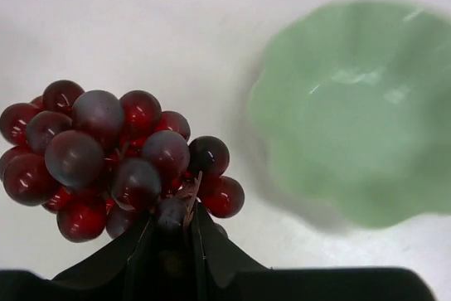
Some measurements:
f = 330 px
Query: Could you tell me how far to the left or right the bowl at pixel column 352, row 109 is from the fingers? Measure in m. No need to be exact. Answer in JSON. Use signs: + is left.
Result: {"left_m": -0.19}
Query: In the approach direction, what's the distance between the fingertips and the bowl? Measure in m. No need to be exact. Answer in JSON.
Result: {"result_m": 0.19}
